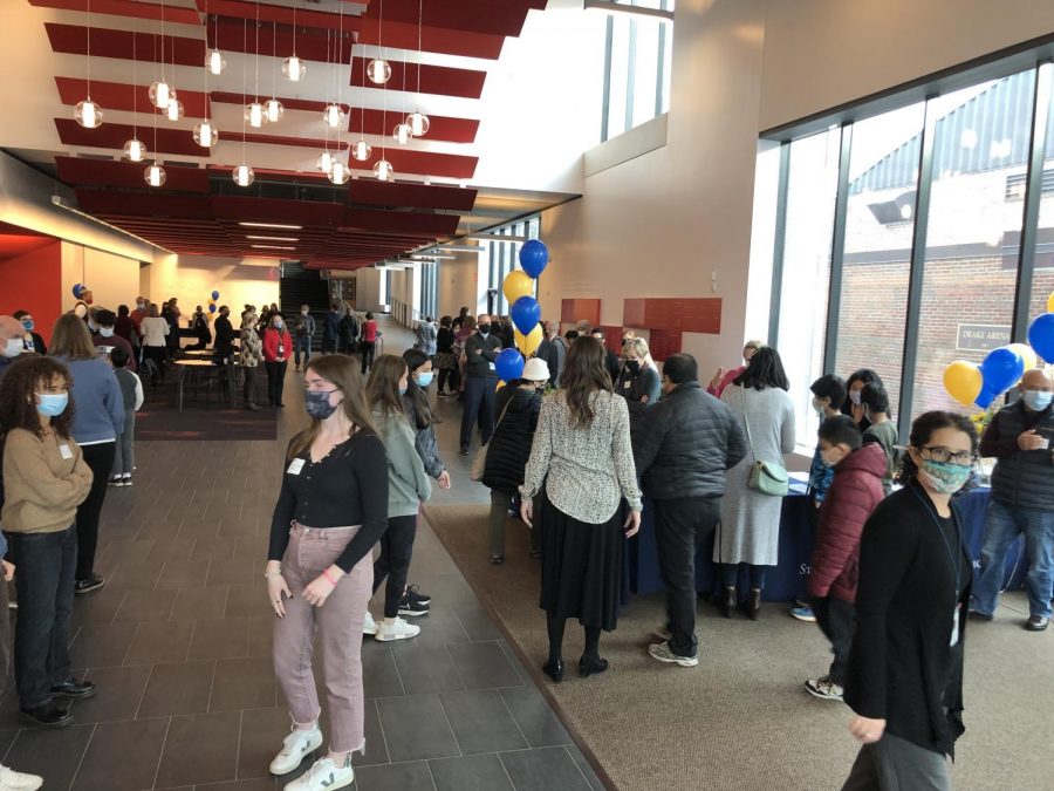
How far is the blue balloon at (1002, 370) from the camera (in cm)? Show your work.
Opposite edges: (1001, 346), (1001, 393)
Actual span ≈ 28.7 cm
Span in pixels = 393 - 346 = 47 px
Focal length ≈ 750 px
Depth = focal length · actual span / span in pixels = 750 · 28.7 / 47 = 458.0 cm
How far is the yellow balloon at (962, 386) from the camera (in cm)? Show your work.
Opposite edges: (964, 360), (965, 407)
Actual span ≈ 29.9 cm
Span in pixels = √((965 - 964)² + (407 - 360)²) = 47 px
Depth = focal length · actual span / span in pixels = 750 · 29.9 / 47 = 477.1 cm
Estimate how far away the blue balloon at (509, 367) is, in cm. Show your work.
Opposite edges: (508, 347), (508, 382)
Actual span ≈ 29.2 cm
Span in pixels = 382 - 347 = 35 px
Depth = focal length · actual span / span in pixels = 750 · 29.2 / 35 = 625.7 cm
